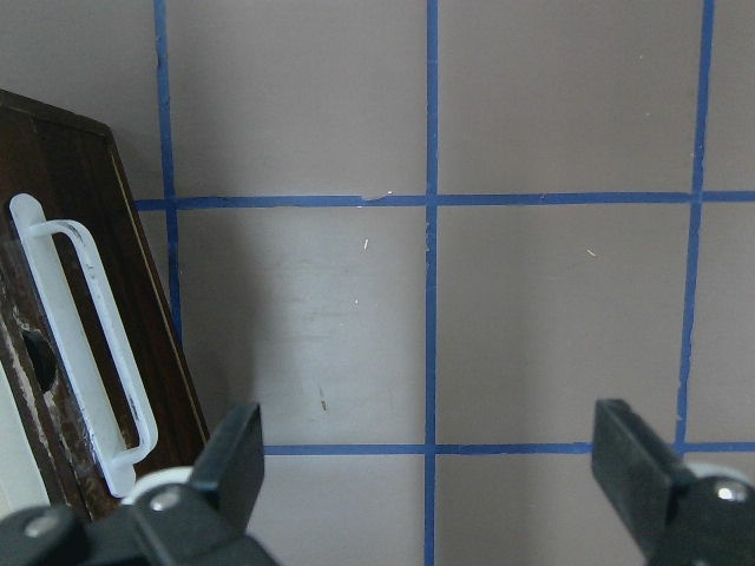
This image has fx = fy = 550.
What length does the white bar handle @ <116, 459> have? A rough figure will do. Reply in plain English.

16 cm.

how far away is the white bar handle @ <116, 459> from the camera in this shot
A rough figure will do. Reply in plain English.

36 cm, roughly.

